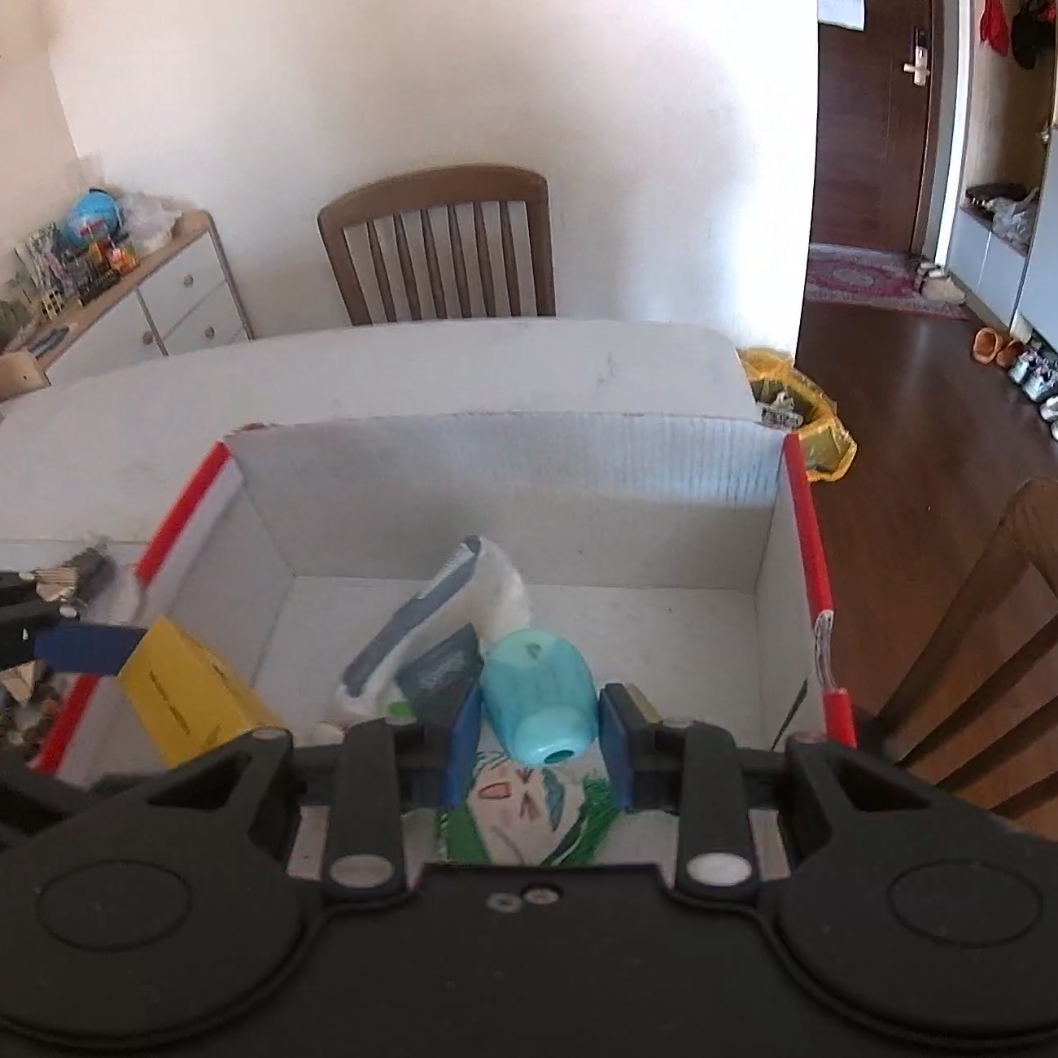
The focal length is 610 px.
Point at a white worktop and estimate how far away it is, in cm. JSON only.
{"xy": [473, 368], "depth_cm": 49.7}
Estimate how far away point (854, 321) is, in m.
1.987
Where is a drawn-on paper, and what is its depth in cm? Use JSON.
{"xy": [531, 804], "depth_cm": 20.6}
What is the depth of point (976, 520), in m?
1.292
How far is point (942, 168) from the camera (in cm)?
189.0
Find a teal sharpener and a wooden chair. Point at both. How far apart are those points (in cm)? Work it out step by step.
Teal sharpener: at (535, 690), depth: about 13.7 cm
Wooden chair: at (435, 189), depth: about 98.0 cm
Difference in the image plane: about 74.8 cm
Depth difference = 98.0 - 13.7 = 84.3 cm
Straight-line distance = sqrt(difference in the image plane^2 + depth difference^2) = sqrt(74.8^2 + 84.3^2) = 112.7 cm
